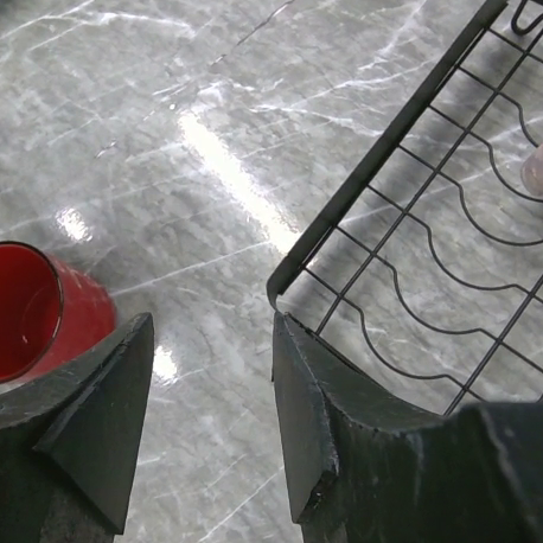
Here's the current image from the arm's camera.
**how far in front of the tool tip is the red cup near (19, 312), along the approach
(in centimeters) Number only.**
11.9

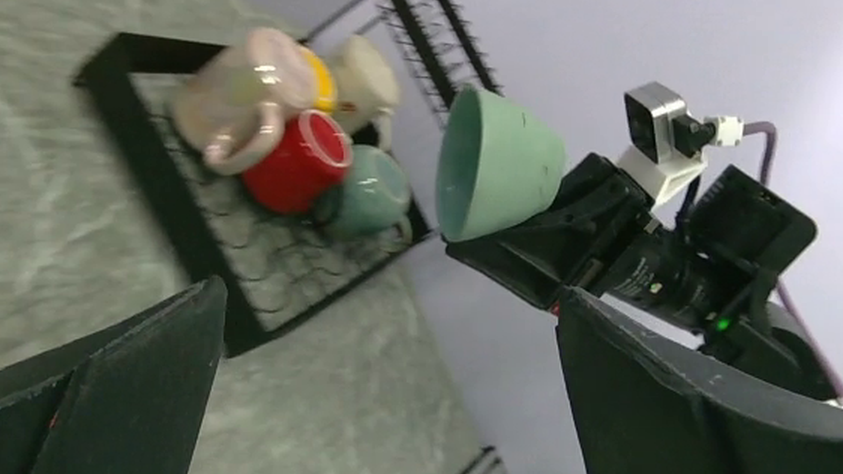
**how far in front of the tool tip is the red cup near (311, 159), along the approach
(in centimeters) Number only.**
33.8

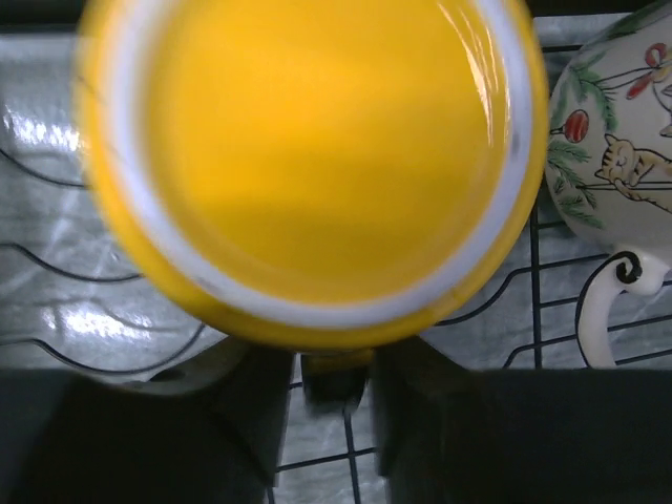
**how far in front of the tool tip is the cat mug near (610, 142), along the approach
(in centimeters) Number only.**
3.4

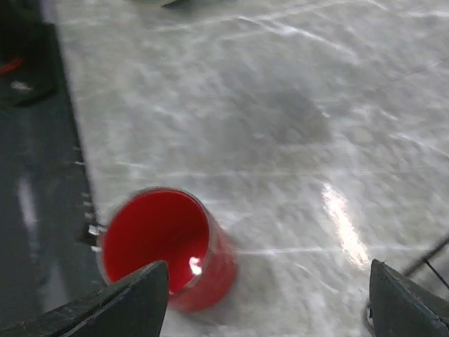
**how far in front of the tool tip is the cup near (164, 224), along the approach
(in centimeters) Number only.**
13.0

